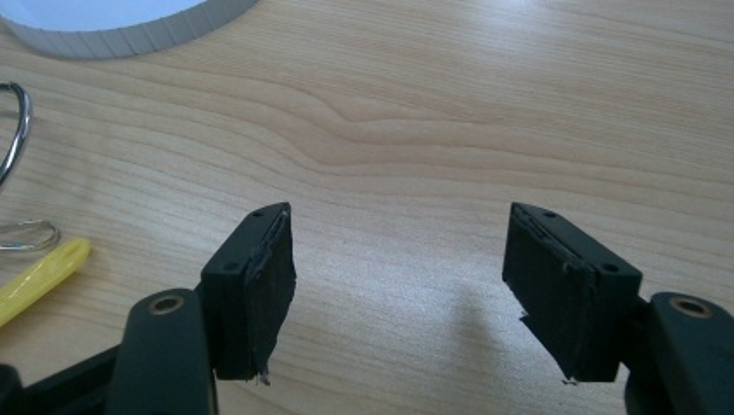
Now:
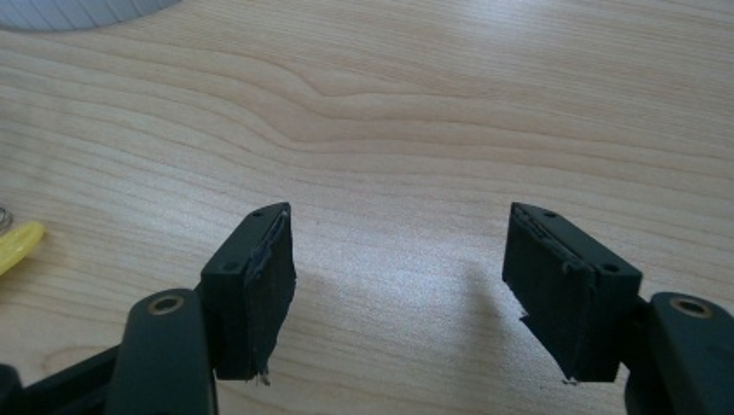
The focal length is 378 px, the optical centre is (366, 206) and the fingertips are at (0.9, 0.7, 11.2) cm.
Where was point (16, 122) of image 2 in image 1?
[62, 144]
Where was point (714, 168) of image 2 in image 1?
[724, 193]
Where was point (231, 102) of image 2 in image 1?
[261, 127]
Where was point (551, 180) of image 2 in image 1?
[566, 203]
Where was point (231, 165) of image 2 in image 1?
[261, 186]
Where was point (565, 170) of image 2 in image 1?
[579, 193]
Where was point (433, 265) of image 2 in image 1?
[455, 283]
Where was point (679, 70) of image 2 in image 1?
[688, 97]
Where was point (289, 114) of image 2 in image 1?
[316, 139]
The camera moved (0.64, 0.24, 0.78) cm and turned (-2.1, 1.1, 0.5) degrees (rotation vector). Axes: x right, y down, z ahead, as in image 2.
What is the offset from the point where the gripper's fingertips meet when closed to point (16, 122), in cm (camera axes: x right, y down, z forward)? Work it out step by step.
In image 1: (62, 144)
Lens distortion: small
Corrected for the turn = (62, 144) rotated by (2.1, -1.1, -0.5) degrees = (47, 131)
Shift in x = 47 - 16 = 31 px
Pixels from centre = 47 - 366 = -319 px
Depth = (focal length * move right - pixels from centre * move ahead) / shift = (378 * 0.64 - (-319) * 0.78) / 31 = (241.92 - (-248.82)) / 31 = 490.74 / 31 = 15.8 cm
Right of the camera ≈ -14.8 cm
Down from the camera ≈ -3.6 cm
From the fingertips = (right, down, depth) - fingertips = (-14.8, -3.6, 15.8) - (0.9, 0.7, 11.2) = (-15.7, -4.3, 4.6) cm
Between the fingers? no
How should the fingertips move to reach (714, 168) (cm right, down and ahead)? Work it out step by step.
In image 1: (724, 193)
Lens distortion: small
Corrected for the turn = (724, 193) rotated by (2.1, -1.1, -0.5) degrees = (711, 176)
Shift in y = 176 - 168 = 8 px, too small to triangulate
Depth ≈ 13.5 cm
Right of the camera ≈ 12.6 cm
Down from the camera ≈ -1.4 cm
From the fingertips = (right, down, depth) - fingertips = (12.6, -1.4, 13.5) - (0.9, 0.7, 11.2) = (11.7, -2.1, 2.3) cm
Between the fingers? no
